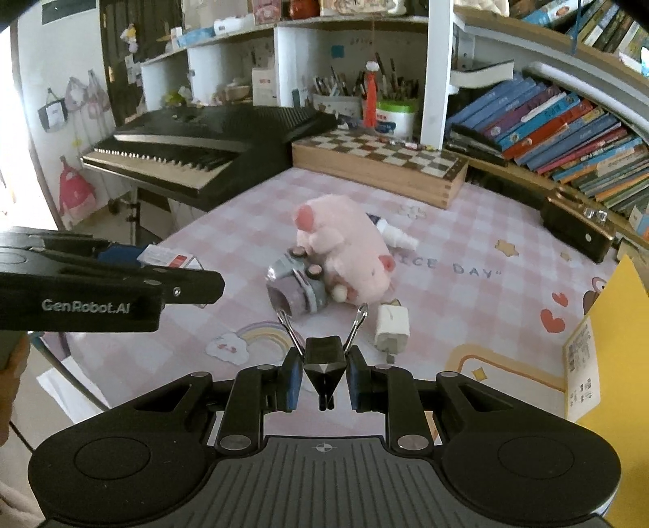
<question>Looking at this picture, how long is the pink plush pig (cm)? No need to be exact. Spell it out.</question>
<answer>Ten centimetres.</answer>
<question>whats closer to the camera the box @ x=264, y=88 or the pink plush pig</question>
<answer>The pink plush pig.</answer>
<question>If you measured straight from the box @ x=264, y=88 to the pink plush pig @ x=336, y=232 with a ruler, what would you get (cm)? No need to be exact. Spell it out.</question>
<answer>Seventy-two centimetres.</answer>
